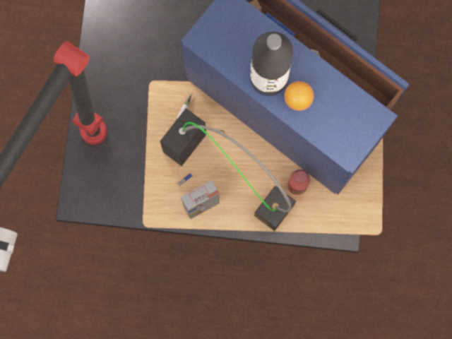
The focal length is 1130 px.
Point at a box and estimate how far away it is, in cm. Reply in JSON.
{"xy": [200, 199], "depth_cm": 277.9}
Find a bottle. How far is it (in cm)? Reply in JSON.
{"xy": [270, 63], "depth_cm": 240.9}
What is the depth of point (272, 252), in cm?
377.1
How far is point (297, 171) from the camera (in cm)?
283.7
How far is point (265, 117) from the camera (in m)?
2.746
